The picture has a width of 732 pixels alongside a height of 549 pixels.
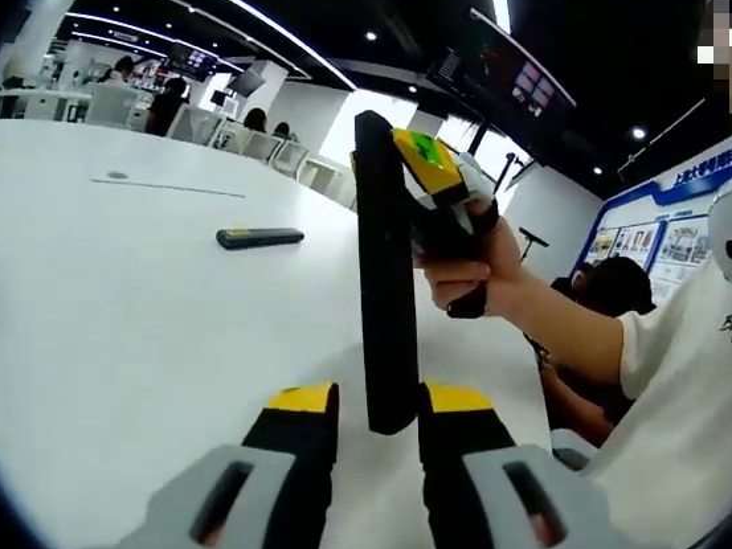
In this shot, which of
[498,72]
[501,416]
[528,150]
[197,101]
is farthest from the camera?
[197,101]

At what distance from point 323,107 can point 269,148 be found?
314.8 cm

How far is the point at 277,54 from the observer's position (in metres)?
3.980

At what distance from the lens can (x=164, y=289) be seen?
0.532ft

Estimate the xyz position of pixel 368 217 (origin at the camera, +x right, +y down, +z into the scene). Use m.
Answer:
(0.001, -0.024, 0.115)

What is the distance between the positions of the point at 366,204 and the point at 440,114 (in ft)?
17.285

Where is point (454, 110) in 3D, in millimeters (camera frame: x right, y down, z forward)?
(1537, -2851, 4073)

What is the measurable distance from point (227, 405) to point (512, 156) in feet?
6.348

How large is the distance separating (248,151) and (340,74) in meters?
3.288

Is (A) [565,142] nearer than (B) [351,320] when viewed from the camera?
No

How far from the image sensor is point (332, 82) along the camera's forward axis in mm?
4665

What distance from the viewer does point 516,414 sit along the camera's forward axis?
8.35 inches

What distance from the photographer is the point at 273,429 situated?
73mm

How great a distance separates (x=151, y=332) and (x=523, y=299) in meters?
0.289

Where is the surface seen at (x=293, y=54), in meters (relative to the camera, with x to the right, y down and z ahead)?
(-1.463, -4.236, 4.030)

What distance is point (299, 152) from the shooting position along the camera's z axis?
288.7 cm

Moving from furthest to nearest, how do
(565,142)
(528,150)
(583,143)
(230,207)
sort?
1. (565,142)
2. (583,143)
3. (528,150)
4. (230,207)

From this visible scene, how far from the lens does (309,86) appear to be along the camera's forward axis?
485.0cm

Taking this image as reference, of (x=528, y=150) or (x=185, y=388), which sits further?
(x=528, y=150)

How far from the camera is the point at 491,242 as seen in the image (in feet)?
0.702

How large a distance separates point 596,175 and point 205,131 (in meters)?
4.847

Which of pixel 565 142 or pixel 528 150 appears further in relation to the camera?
pixel 565 142

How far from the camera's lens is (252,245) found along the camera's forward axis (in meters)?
0.289
